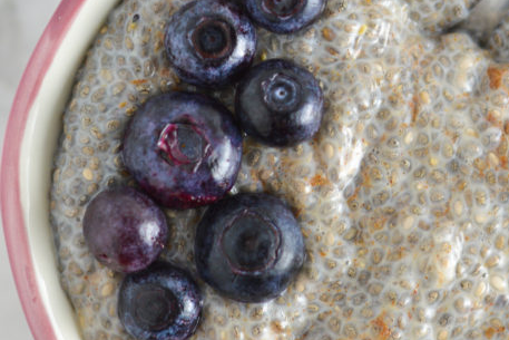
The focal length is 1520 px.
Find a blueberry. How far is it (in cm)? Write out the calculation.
Position in the image: (183, 148)
Endpoints: (133, 115), (233, 184)
Apparent span = √((233 - 133)² + (184 - 115)²) = 121 px
Physical span ≈ 1.7 cm
Distance = focal length × physical span / apparent span = 1520 × 1.7 / 121 = 21.4 cm
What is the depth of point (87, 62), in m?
0.226
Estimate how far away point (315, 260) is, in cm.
22.0
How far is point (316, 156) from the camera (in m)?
0.219
